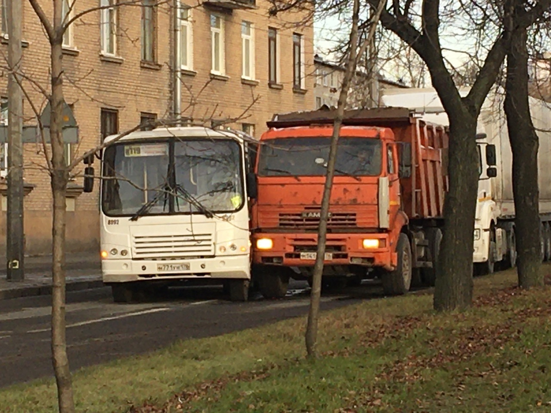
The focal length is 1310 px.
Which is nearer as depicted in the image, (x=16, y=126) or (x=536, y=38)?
(x=536, y=38)

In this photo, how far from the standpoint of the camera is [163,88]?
130 ft

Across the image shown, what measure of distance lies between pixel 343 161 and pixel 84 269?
34.7 ft

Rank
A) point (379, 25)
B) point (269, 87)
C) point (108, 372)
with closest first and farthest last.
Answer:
1. point (108, 372)
2. point (379, 25)
3. point (269, 87)

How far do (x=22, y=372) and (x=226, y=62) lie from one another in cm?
3232

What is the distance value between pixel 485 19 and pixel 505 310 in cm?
348

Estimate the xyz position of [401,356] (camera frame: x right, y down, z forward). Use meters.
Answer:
(1.02, 1.21, 10.61)

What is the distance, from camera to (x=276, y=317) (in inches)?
657

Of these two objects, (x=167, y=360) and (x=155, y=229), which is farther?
(x=155, y=229)

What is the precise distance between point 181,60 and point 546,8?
1030 inches

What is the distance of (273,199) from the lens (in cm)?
2028

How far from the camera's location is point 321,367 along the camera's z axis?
9.84 meters

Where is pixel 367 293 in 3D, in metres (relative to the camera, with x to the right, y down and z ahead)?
(1.55, 1.46, 22.02)

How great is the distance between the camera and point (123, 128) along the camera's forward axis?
3703cm

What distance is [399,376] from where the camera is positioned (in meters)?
9.43

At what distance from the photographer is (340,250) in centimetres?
1998

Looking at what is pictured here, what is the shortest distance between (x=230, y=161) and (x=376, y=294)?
3.73 metres

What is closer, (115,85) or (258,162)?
(258,162)

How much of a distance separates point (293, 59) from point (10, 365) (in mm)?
36560

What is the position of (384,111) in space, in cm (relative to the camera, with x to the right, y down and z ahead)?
(181, -158, 2183)

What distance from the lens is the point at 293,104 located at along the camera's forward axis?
48.4m

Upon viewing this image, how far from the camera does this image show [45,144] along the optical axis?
700cm

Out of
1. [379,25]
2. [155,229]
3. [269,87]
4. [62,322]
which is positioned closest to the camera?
[62,322]
